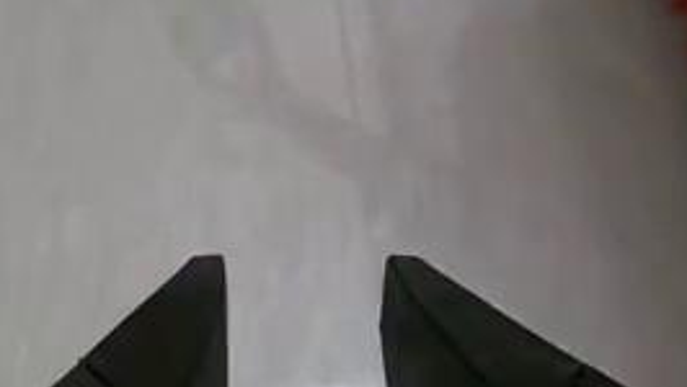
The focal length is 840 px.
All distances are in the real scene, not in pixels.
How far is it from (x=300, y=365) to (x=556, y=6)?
0.222 meters

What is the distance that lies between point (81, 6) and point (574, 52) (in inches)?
9.35

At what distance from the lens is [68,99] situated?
0.366 meters

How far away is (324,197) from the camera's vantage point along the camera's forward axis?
365 mm

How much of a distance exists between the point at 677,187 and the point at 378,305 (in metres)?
0.147

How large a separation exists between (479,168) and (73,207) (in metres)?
0.178

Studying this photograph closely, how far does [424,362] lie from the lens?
0.291ft

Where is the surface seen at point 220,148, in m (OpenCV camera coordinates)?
(-0.055, -0.020, 0.368)

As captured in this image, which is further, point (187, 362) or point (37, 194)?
point (37, 194)

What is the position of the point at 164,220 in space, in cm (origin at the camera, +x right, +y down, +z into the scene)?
(-7.7, 1.1, 34.9)

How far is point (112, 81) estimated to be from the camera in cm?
37.3

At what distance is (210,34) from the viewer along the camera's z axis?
39.2cm

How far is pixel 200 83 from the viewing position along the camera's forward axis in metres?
0.380

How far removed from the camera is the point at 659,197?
15.28 inches

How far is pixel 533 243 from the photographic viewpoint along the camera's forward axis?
370mm

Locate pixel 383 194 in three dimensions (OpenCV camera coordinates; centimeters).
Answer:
(1.6, 0.0, 37.0)

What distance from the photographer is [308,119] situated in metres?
0.381

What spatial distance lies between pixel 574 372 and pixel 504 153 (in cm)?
31.5

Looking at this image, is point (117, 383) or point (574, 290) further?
point (574, 290)

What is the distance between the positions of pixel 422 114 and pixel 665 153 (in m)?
0.109

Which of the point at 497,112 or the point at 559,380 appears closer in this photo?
the point at 559,380
